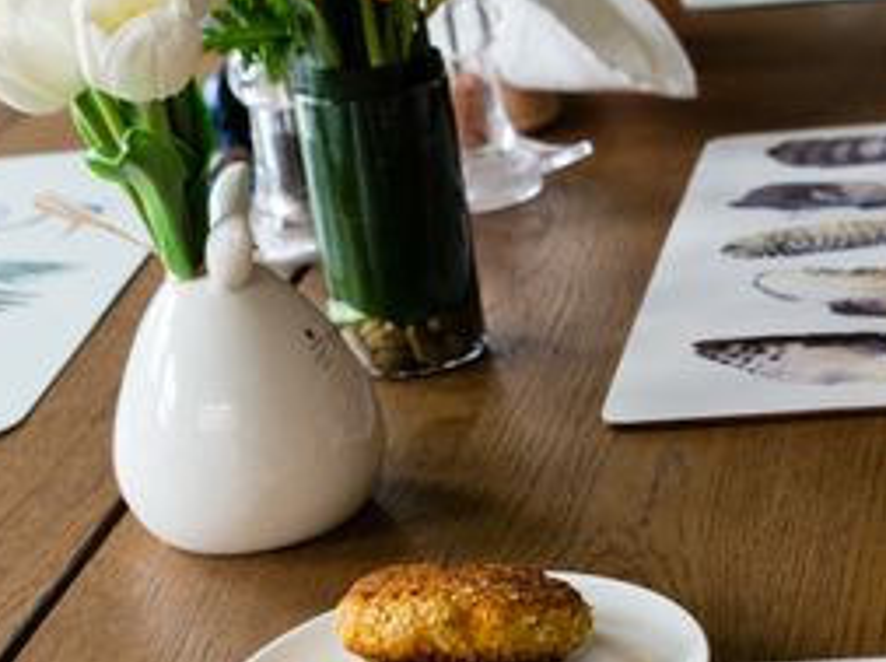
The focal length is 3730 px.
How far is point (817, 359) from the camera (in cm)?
151.9
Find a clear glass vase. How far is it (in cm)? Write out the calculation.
Pixel: (390, 215)
Opposite edges: (362, 71), (425, 373)
Span in pixels = √((425 - 362)² + (373 - 71)²) = 309 px
Physical span ≈ 12.6 cm
Depth = focal length · physical span / span in pixels = 3730 · 12.6 / 309 = 152.1 cm
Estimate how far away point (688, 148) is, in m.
1.832
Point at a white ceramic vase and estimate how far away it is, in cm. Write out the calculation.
Pixel: (243, 408)
Opposite edges: (222, 183), (260, 551)
Span in pixels = √((260 - 222)² + (551 - 183)²) = 370 px
Physical span ≈ 13.9 cm
Depth = focal length · physical span / span in pixels = 3730 · 13.9 / 370 = 140.1 cm
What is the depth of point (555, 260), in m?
1.692
